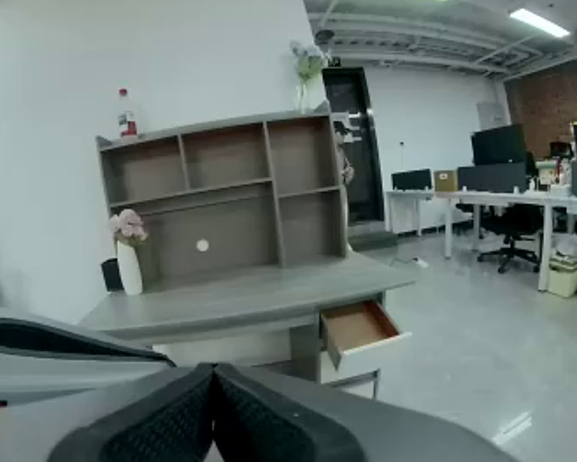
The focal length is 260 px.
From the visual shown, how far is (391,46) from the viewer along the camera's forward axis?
3620mm

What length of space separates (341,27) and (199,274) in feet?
10.49

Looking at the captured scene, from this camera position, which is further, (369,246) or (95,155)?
(369,246)

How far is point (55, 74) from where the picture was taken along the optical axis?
2.533 ft

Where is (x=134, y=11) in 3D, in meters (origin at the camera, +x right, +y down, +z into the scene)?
(-0.614, -0.994, 0.832)

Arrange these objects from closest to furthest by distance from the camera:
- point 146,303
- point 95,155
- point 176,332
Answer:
1. point 176,332
2. point 146,303
3. point 95,155

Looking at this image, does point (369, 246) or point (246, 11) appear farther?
point (369, 246)

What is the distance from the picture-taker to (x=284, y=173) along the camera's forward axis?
43.11 inches

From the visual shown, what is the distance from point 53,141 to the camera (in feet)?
2.68

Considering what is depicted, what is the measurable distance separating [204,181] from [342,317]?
720mm

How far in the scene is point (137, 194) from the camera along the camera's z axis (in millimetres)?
953

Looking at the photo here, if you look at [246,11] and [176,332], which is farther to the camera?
[246,11]

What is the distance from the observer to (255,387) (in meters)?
0.08

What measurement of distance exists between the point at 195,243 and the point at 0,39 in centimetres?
149.9

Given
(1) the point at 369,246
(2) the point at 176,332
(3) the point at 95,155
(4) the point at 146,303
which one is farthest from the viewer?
(1) the point at 369,246

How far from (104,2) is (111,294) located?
133.0cm

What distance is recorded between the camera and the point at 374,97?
3.99 m

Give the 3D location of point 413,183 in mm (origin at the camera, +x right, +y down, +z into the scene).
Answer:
(1687, -621, 3569)

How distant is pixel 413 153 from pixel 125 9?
170.71 inches

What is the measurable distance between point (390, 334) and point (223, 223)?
0.72 meters

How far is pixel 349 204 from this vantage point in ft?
13.77

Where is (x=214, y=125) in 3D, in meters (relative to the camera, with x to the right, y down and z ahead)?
(-0.250, -0.381, 0.884)

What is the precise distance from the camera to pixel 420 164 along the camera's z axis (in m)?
4.26
